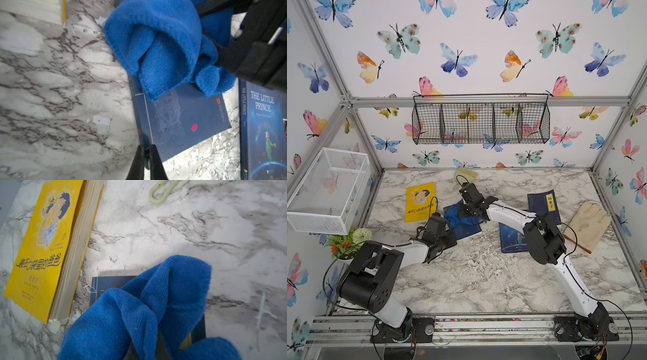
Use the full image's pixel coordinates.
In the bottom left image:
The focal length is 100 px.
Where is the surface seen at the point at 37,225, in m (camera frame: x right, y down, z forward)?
(-0.194, -0.075, 0.182)

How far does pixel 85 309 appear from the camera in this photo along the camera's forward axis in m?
0.139

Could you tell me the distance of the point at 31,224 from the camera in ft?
0.627

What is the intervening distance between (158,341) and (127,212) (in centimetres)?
15.1

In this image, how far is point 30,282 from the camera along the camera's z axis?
15.3 cm

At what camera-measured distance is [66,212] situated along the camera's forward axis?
0.150m

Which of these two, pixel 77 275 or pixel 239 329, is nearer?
pixel 239 329

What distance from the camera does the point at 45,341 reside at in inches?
5.88

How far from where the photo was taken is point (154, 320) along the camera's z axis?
0.224 ft

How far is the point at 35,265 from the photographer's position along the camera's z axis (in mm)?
158

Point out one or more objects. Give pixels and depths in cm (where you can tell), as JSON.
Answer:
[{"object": "bunched blue cloth", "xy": [147, 304]}, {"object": "yellow book", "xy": [47, 250], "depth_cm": 15.5}]

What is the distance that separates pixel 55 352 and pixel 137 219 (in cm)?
20.9

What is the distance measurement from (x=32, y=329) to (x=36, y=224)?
170mm

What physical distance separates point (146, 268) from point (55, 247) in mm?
136

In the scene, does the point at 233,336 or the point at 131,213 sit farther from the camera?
the point at 131,213

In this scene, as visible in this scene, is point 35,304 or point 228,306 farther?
point 35,304

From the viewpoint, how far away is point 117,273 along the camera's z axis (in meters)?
0.135

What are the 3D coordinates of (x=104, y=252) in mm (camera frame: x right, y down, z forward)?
(-57, -23, 147)
